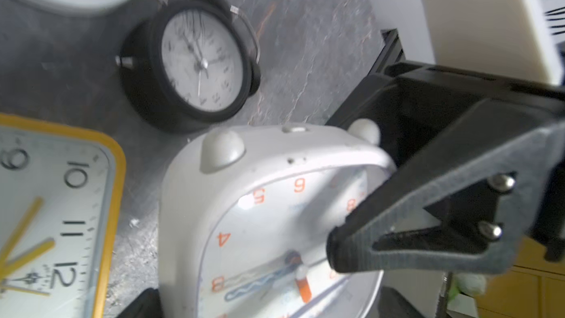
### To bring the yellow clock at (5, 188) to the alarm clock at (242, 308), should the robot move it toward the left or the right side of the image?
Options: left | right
right

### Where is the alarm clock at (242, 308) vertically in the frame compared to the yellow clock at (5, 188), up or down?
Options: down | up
down

